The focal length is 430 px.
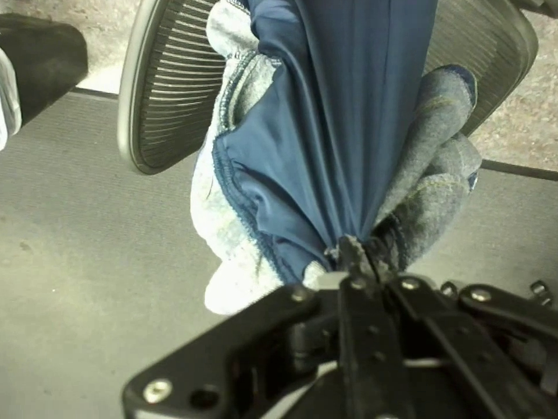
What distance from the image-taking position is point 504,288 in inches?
67.32

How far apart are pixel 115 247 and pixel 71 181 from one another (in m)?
0.34

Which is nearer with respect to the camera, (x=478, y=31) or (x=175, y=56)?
(x=175, y=56)

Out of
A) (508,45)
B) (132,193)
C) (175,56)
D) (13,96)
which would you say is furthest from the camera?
(132,193)

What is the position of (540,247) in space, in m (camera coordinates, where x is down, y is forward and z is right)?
(0.139, 1.585, 0.970)

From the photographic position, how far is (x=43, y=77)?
4.117 ft

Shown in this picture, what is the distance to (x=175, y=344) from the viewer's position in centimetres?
217.7

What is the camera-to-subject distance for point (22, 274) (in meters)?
2.04

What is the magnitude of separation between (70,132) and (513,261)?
68.95 inches

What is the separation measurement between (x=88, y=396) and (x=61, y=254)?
107.5 centimetres

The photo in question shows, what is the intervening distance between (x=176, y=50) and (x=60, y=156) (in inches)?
52.74

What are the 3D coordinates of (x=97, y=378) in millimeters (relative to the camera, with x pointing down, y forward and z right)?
(956, 2412, -1027)

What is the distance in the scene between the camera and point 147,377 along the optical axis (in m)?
0.09

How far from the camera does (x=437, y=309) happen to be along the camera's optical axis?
0.11 metres

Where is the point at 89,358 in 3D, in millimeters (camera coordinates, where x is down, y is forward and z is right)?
(813, 2322, -1030)

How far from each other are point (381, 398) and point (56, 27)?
159.8 cm

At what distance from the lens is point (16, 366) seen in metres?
2.43

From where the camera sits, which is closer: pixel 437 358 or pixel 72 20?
pixel 437 358

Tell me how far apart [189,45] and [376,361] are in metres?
0.55

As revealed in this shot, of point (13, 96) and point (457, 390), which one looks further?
point (13, 96)

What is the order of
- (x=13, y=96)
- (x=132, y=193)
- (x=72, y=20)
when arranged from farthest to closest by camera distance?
(x=132, y=193)
(x=72, y=20)
(x=13, y=96)

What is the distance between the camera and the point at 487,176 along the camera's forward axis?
4.823 ft

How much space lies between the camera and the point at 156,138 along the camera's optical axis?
1.995 ft
